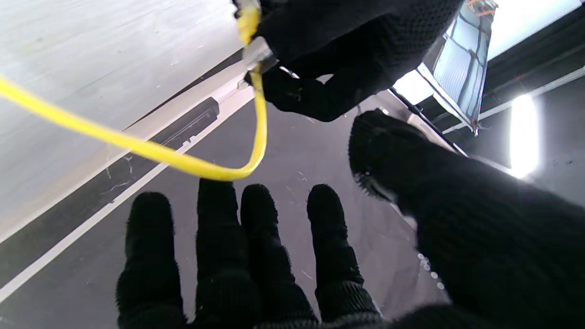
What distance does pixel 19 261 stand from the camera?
0.34m

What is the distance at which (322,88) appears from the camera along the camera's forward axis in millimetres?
163

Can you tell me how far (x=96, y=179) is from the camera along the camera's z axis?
411 millimetres

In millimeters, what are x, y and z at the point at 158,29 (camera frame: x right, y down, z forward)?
(-166, -168, 316)

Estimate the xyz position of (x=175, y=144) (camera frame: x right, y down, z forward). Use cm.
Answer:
(-22.7, -3.8, 49.7)

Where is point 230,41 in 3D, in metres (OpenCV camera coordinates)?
(-0.136, -0.270, 0.561)

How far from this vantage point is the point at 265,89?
0.508ft

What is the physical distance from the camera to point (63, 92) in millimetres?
258

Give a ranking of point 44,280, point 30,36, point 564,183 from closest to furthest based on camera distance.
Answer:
point 30,36 → point 44,280 → point 564,183

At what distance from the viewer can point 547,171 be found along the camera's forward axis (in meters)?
2.66

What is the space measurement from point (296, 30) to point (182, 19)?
304 millimetres

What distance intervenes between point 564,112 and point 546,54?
0.98 m

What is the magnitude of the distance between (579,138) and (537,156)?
0.38 m

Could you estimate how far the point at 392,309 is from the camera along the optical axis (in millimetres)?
594

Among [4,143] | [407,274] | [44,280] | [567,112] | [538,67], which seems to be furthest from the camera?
[538,67]

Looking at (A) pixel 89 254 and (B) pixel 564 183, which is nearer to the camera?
(A) pixel 89 254

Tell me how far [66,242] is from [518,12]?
4.65m

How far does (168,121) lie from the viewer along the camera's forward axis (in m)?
0.50

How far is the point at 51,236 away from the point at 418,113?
113.3cm

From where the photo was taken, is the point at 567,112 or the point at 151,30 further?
the point at 567,112

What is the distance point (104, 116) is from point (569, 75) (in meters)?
4.79

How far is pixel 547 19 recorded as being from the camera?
3.06 metres

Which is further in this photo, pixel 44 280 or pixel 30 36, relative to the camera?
pixel 44 280
